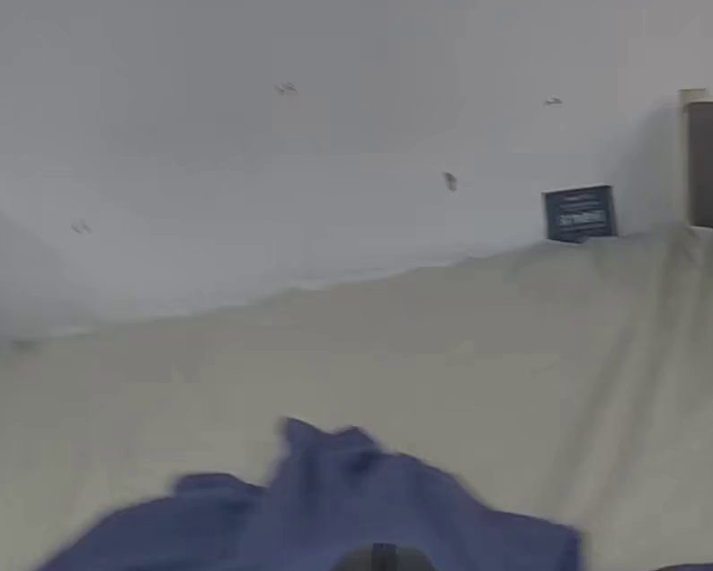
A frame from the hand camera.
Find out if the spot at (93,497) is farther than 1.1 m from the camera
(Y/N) N
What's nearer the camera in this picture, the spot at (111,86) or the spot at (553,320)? the spot at (553,320)
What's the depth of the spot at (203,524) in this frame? 0.451 m
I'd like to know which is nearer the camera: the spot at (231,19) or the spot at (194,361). the spot at (194,361)
